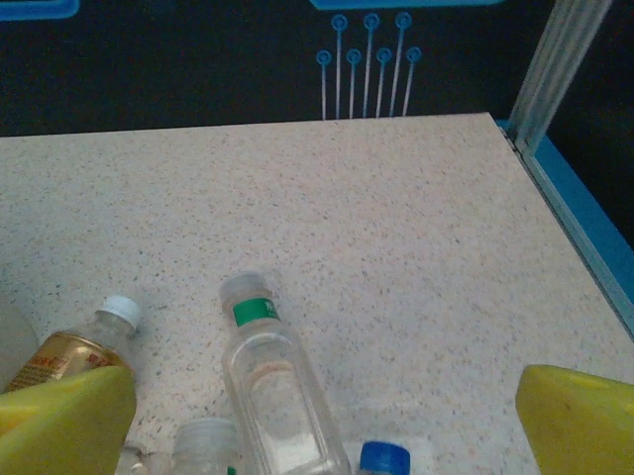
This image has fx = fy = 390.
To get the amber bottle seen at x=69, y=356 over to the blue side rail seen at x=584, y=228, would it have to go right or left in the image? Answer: right
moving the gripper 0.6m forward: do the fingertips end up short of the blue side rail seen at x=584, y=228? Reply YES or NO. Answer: NO
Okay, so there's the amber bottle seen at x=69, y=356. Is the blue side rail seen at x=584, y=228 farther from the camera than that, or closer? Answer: farther
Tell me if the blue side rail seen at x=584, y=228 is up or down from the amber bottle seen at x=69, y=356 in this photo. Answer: up
